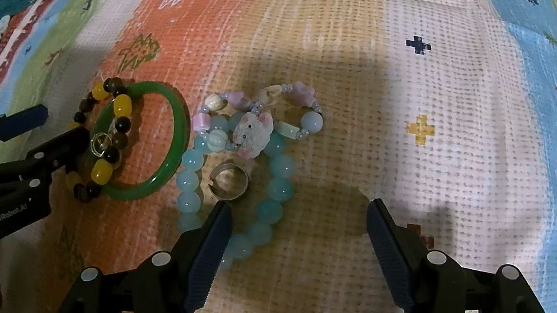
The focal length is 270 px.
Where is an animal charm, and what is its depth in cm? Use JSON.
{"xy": [255, 129], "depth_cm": 11.8}
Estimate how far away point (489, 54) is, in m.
0.14
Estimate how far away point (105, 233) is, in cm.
11.4
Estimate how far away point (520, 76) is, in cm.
13.5
